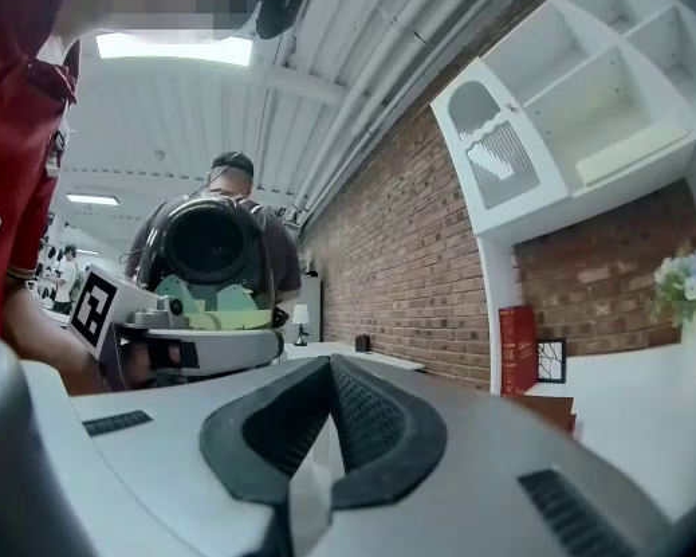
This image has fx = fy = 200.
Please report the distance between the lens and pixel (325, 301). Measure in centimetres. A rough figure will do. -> Approx. 255 centimetres.
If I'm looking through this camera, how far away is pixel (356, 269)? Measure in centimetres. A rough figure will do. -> Approx. 192 centimetres.
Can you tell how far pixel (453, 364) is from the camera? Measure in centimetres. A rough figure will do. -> Approx. 97 centimetres.
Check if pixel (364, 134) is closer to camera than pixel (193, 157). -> Yep.
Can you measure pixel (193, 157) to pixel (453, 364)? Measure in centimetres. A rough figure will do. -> Approx. 337 centimetres.
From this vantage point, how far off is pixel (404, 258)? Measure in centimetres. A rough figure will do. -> Approx. 135 centimetres.
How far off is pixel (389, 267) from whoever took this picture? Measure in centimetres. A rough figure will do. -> Approx. 149 centimetres.
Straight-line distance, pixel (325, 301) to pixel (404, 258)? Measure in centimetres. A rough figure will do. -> Approx. 144 centimetres.
